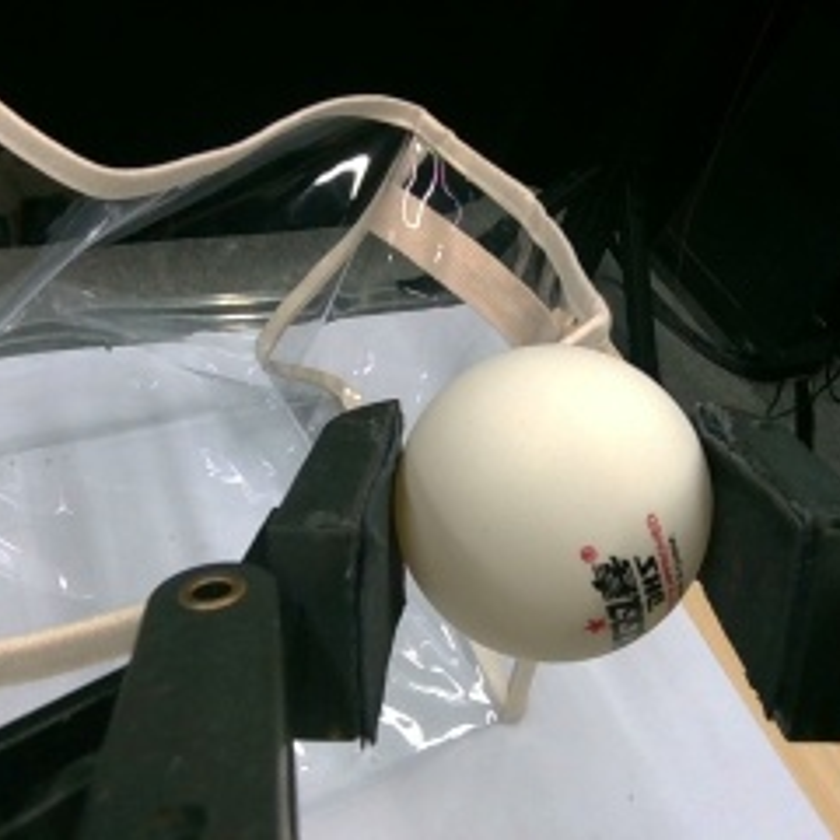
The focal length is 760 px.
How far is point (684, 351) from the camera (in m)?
1.61
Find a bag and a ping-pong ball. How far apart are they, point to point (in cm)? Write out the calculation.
Bag: at (173, 348), depth ≈ 41.7 cm
Ping-pong ball: at (551, 481), depth ≈ 8.3 cm
Gap across the image ≈ 18.4 cm
Depth gap = 41.7 - 8.3 = 33.4 cm
Straight-line distance = √(gap across the image² + depth gap²) = √(18.4² + 33.4²) = 38.1 cm
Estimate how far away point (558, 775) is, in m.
0.33
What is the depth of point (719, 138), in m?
1.37
